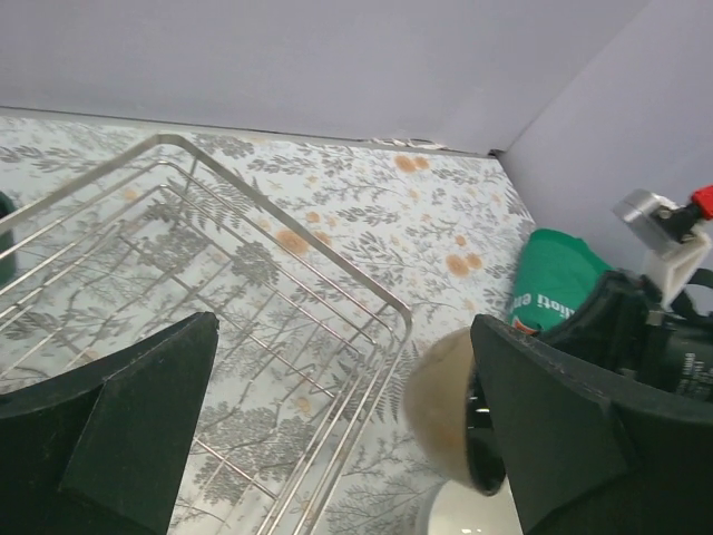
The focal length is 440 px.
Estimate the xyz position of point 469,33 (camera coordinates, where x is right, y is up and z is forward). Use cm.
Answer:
(17.8, 34.7, 63.3)

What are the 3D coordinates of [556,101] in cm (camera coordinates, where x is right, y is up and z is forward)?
(39.3, 31.9, 81.5)

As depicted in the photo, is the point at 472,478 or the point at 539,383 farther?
the point at 472,478

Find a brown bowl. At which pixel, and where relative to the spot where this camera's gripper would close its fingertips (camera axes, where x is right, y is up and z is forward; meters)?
(440,407), offset (0.056, -0.062, 0.108)

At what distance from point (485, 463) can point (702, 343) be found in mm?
149

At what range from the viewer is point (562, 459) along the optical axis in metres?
0.088

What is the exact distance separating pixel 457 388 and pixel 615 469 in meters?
0.187

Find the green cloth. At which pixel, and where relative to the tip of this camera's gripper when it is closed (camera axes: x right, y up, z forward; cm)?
[552,284], offset (29.9, -0.1, 48.4)

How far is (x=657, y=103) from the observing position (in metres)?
0.673

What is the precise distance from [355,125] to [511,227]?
328 mm

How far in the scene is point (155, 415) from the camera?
0.104m

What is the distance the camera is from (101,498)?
8.2cm

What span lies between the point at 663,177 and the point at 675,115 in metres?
0.093

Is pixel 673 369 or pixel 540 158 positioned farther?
pixel 540 158

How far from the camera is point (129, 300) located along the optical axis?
431 millimetres

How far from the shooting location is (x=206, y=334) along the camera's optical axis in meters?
0.140

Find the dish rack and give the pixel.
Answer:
[280,223]

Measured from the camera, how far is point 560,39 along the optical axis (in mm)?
697

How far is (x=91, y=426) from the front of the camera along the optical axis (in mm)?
79
